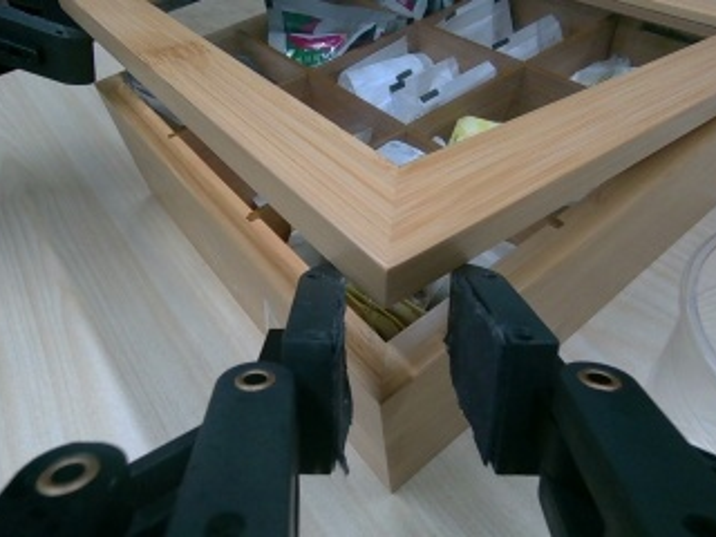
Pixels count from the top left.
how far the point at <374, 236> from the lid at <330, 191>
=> It's about 1.4 cm.
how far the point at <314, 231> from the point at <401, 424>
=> It's about 7.0 cm.
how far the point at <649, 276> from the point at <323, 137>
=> It's about 19.0 cm.
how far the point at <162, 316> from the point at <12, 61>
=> It's about 12.8 cm.
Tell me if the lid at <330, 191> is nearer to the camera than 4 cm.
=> no
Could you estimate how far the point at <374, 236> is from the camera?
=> Around 8.2 cm.
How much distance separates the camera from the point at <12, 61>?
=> Looks like 20.5 cm.
